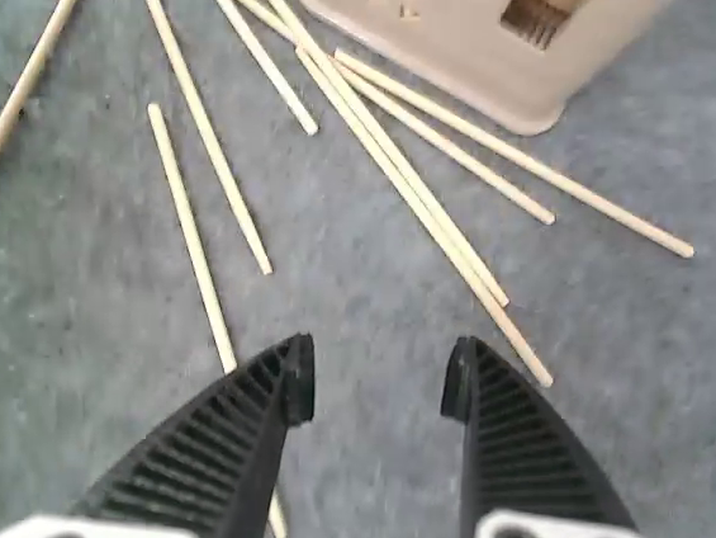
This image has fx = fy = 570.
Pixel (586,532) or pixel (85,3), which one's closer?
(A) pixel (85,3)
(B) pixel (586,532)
(B)
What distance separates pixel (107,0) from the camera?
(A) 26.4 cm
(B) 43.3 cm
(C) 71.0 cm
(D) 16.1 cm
(A)
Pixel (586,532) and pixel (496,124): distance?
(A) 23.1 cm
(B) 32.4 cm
(A)
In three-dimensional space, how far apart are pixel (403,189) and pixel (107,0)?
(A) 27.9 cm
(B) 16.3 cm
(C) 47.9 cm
(B)
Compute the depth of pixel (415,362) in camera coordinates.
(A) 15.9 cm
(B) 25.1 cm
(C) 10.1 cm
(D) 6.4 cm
(B)
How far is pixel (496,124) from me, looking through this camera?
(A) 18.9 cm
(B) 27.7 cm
(B)
